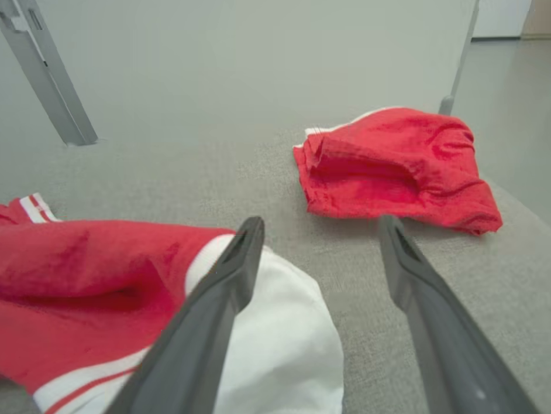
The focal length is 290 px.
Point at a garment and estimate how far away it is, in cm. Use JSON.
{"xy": [384, 164], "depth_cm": 21.4}
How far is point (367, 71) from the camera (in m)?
0.75
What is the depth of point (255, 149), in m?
0.34
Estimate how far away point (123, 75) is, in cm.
59.6
